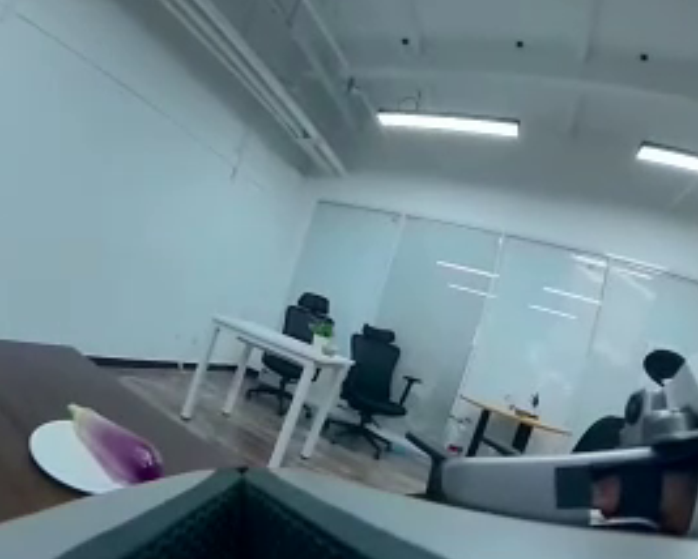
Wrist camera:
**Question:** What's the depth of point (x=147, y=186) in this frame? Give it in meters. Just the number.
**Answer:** 2.83

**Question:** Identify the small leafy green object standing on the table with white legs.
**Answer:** It looks like a small potted plant.

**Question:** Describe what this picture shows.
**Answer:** A tilted view of an office-like room shows a purple vegetable on a white plate on a dark table, with a white table, black office chairs and glass panels in the background.

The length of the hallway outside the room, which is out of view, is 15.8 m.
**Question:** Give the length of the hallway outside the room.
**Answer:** 15.8 m.

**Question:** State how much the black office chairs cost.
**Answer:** Can't tell from the photo.

